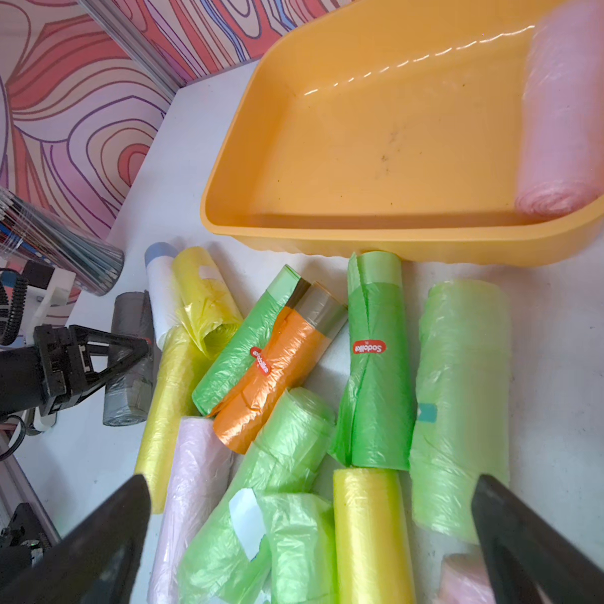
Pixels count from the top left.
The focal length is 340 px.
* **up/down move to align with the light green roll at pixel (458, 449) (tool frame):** down 0.06 m
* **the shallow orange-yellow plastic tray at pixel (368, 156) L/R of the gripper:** right
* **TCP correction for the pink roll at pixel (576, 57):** right 0.18 m, up 0.12 m
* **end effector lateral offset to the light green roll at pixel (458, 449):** right 0.08 m
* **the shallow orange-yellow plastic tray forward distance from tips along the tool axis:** 0.32 m
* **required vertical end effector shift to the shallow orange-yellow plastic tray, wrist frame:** up 0.06 m
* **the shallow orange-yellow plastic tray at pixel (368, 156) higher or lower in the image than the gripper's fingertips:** higher
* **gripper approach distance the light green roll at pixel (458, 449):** 0.07 m
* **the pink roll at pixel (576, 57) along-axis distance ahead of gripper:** 0.21 m
